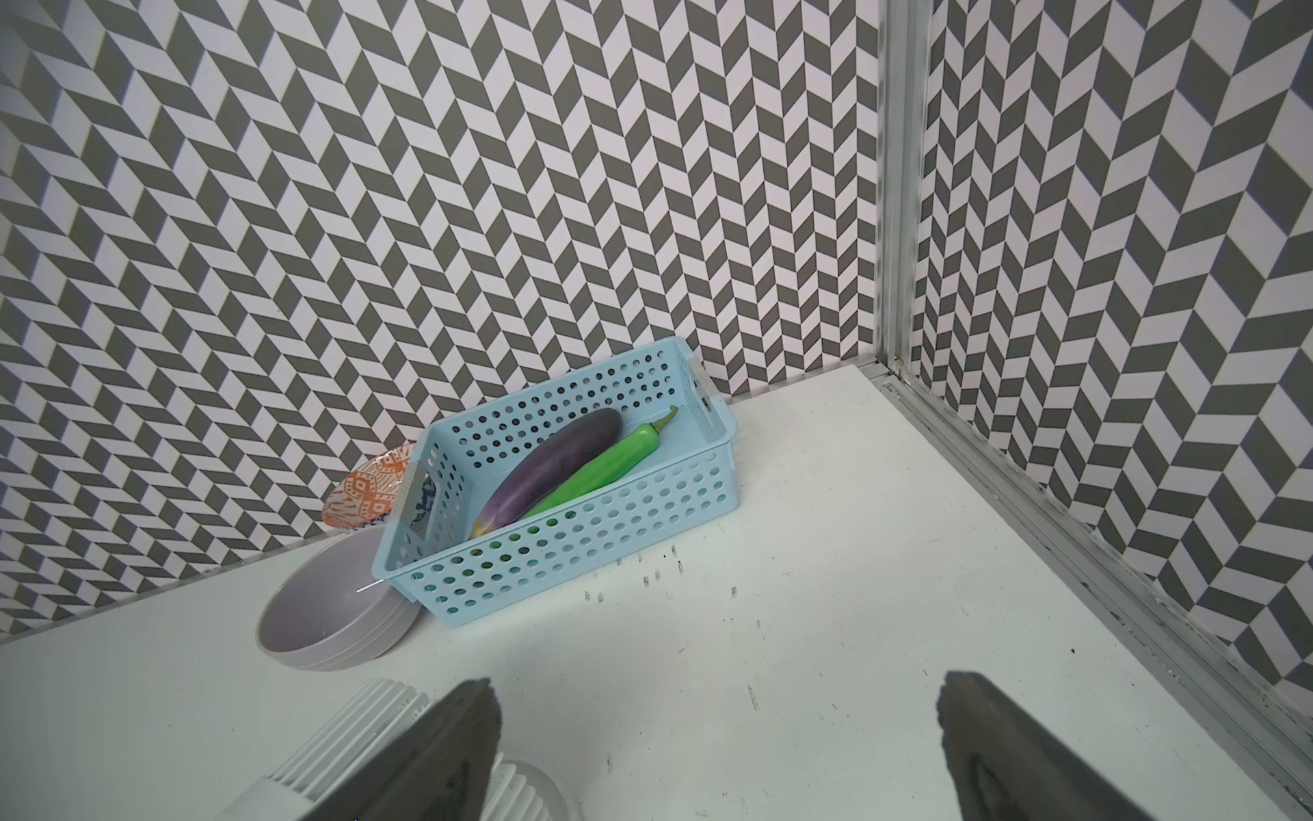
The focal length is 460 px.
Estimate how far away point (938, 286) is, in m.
0.495
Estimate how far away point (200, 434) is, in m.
0.488
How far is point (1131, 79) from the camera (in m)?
0.267
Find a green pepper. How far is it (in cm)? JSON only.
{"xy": [617, 460], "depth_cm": 46.9}
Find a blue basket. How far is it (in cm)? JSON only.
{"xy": [462, 577], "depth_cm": 35.9}
